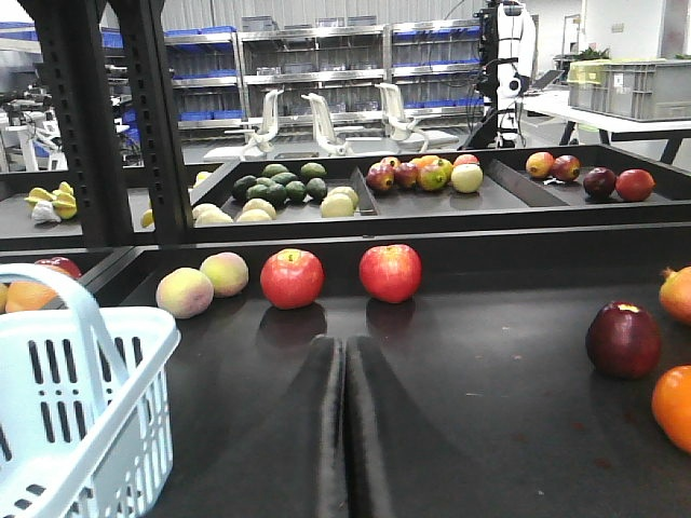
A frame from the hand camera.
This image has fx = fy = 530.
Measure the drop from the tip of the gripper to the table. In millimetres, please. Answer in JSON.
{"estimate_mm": 295}
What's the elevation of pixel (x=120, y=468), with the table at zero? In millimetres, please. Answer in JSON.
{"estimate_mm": 97}
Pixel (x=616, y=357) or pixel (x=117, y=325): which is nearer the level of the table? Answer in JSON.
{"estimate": "pixel (x=616, y=357)"}
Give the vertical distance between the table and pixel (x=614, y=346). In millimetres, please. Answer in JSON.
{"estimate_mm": 51}
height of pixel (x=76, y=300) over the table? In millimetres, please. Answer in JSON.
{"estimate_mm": 229}
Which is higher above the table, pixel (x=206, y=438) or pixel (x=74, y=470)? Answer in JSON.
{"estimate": "pixel (x=74, y=470)"}
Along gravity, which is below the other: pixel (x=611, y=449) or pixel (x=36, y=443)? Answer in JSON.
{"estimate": "pixel (x=611, y=449)"}
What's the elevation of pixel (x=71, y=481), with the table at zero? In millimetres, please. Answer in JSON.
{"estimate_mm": 148}
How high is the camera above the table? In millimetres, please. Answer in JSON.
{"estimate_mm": 362}
